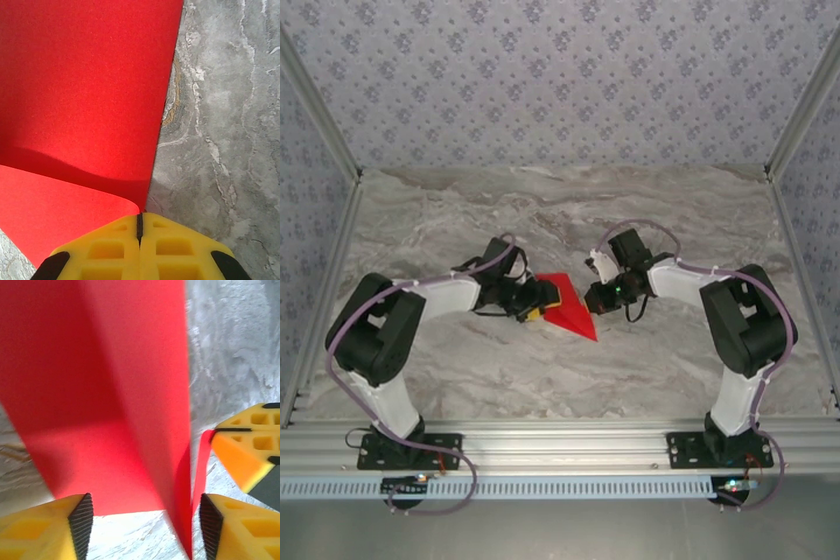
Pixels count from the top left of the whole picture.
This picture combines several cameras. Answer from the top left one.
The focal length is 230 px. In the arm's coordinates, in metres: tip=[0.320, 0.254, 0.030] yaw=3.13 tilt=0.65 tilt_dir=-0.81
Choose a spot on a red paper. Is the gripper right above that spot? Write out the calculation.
Red paper: at (66, 87)
Where the gripper would land: (156, 214)
Error right in the image ≈ -0.039 m
Error up in the image ≈ 0.062 m
Image right, in the arm's axes = (cos(yaw), sin(yaw)) = (cos(3.13), sin(3.13)) = (-1.000, 0.012)
Image up, in the arm's axes = (-sin(yaw), cos(yaw)) = (-0.012, -1.000)
Move = error right × image right + error up × image up = -0.039 × (-1.000, 0.012) + 0.062 × (-0.012, -1.000) = (0.038, -0.062) m
New position = tip + move = (0.320, 0.254) + (0.038, -0.062) = (0.358, 0.192) m
Length of the move = √(0.038² + (-0.062)²) = 0.073 m
Lined up (within 0.02 m)? 0.073 ≥ 0.02, so no
